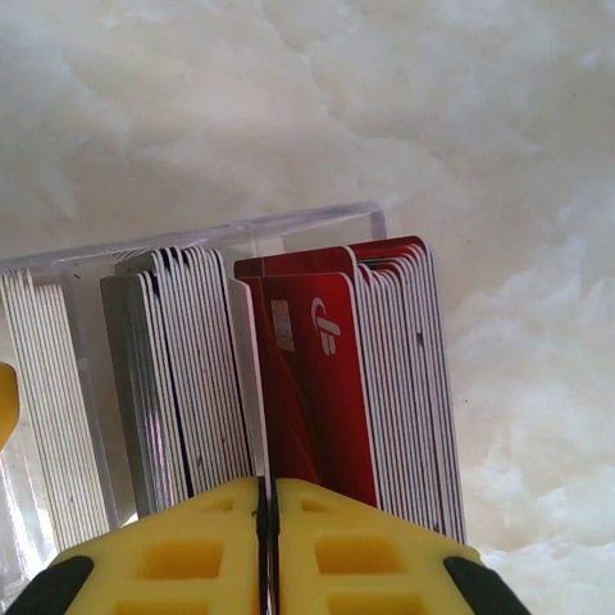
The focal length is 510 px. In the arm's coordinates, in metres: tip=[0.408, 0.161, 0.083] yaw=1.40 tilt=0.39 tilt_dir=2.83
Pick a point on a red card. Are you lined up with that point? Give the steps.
Red card: pixel (306, 372)
Going straight down, the gripper lands at: (267, 475)
Gap right in the image ≈ 0.007 m
Gap up in the image ≈ 0.025 m
Image right, in the arm's axes = (cos(yaw), sin(yaw)) = (cos(1.40), sin(1.40)) = (0.170, 0.985)
Image up, in the arm's axes = (-sin(yaw), cos(yaw)) = (-0.985, 0.170)
Move = gap right × image right + gap up × image up = 0.007 × (0.170, 0.985) + 0.025 × (-0.985, 0.170) = (-0.023, 0.011) m
Target = tip + move = (0.408, 0.161) + (-0.023, 0.011) = (0.385, 0.172) m
Length of the move = √((-0.023)² + 0.011²) = 0.025 m
Lined up (within 0.02 m)? 0.025 ≥ 0.02, so no
